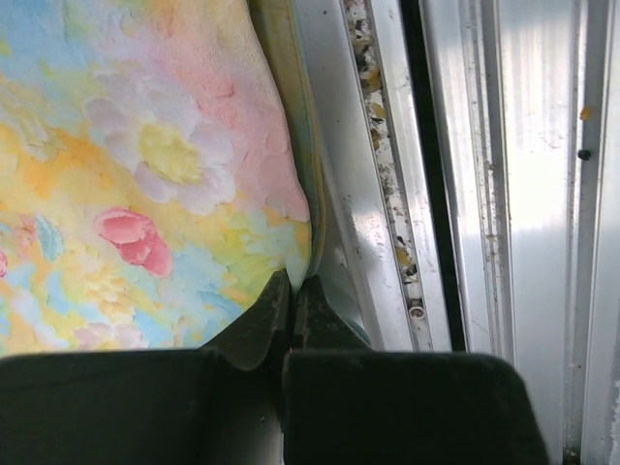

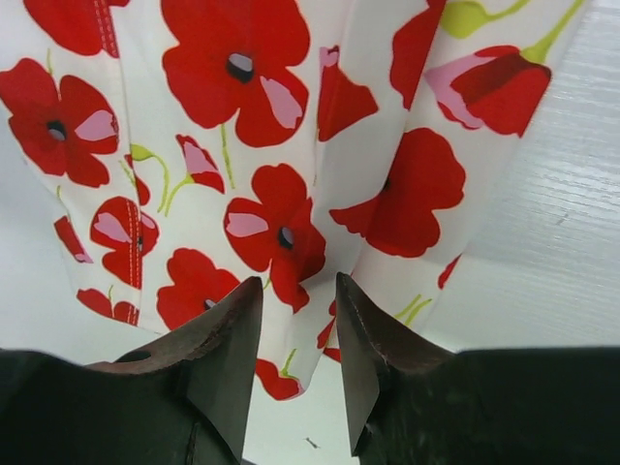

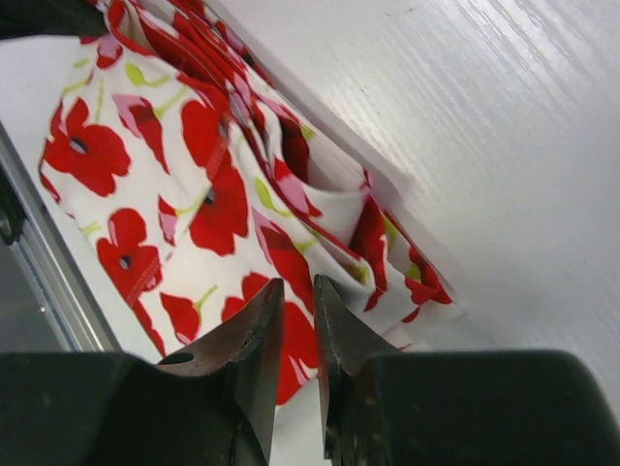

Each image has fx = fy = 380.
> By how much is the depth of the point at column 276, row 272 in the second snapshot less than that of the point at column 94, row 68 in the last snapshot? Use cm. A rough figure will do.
4cm
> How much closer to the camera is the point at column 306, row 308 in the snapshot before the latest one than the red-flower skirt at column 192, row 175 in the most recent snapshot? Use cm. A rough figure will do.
3cm
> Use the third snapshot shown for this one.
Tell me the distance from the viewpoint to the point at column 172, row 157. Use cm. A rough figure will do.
around 20cm
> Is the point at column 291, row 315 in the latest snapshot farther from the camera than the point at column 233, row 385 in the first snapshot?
yep
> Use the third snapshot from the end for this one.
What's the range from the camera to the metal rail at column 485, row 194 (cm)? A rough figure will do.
around 14cm
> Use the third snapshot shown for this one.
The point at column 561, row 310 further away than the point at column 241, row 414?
yep
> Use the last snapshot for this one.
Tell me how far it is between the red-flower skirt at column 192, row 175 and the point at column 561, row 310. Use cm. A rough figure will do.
around 17cm
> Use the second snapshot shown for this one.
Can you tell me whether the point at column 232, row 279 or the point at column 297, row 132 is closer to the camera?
the point at column 297, row 132
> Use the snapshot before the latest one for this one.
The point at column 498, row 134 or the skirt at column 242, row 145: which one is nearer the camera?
the point at column 498, row 134
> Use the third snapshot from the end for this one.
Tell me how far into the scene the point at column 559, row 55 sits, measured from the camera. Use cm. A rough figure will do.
around 11cm
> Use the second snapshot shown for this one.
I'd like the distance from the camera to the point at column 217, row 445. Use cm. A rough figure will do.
around 8cm
